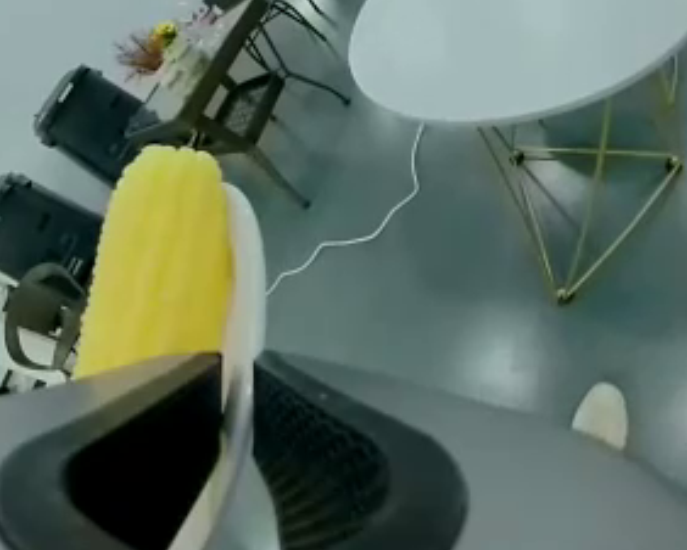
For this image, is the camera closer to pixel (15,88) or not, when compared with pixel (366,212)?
no

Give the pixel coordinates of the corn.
(154,259)

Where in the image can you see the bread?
not in frame

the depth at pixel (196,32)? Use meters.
1.059

